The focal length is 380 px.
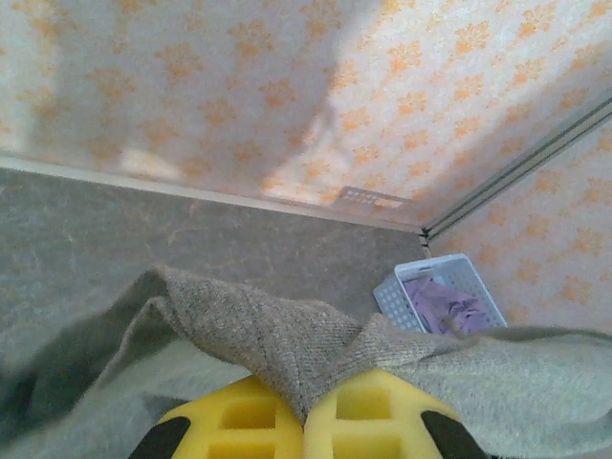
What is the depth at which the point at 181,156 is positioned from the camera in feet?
2.019

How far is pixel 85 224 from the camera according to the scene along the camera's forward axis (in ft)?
1.750

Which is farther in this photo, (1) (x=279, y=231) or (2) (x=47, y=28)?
(1) (x=279, y=231)

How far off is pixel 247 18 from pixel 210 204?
0.315 meters

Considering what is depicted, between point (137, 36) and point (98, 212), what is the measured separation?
254 mm

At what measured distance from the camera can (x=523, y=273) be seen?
78.1cm

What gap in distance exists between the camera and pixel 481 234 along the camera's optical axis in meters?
0.878

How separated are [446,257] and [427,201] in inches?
6.18

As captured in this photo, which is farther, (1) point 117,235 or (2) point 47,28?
(1) point 117,235

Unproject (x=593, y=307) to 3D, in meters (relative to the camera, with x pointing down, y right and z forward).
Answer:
(0.138, 0.524, 0.668)

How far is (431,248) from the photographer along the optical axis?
0.998m

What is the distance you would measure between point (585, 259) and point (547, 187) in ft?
0.523

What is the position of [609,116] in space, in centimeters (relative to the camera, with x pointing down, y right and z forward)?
(-20.6, 55.5, 67.1)

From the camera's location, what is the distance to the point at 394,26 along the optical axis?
0.491 meters

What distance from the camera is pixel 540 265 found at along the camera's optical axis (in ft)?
2.475

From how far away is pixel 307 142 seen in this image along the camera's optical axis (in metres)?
0.644

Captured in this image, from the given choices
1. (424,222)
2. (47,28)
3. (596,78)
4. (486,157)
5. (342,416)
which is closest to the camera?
(342,416)

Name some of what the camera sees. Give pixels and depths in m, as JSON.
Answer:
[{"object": "basket", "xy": [391, 304], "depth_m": 0.702}, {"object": "lavender garment", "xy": [442, 304], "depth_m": 0.782}, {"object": "taupe garment", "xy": [269, 335], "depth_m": 0.079}]
